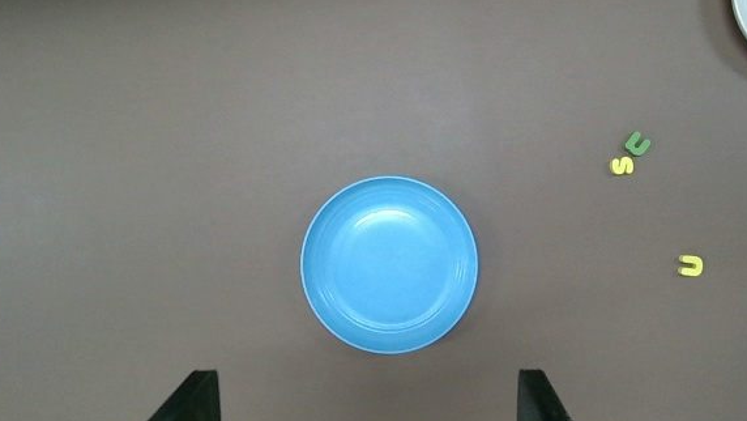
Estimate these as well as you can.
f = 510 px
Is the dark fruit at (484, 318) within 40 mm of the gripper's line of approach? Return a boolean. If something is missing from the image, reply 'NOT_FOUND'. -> NOT_FOUND
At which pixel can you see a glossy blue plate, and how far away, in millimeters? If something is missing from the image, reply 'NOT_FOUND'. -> (391, 263), 582 mm
